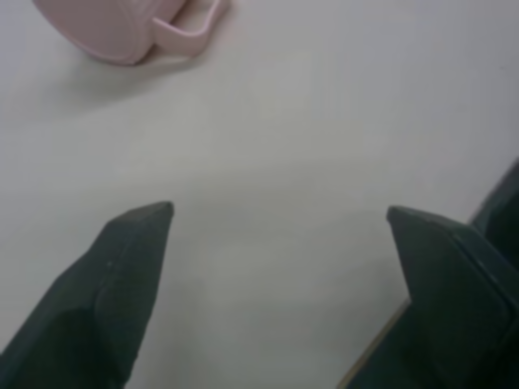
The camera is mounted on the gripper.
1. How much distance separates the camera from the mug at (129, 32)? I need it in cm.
15.0
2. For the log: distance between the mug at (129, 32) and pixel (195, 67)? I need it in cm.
3.7
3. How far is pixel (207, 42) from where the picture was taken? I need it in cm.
18.3
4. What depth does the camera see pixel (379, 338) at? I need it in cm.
9.8
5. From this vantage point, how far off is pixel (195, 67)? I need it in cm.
17.5
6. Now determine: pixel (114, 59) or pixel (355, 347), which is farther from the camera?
pixel (114, 59)
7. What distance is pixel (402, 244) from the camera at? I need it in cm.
9.2
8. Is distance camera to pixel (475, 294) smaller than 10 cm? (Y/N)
Y
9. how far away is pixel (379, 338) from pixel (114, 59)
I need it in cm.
18.0
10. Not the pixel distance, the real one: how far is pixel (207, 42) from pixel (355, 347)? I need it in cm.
17.0
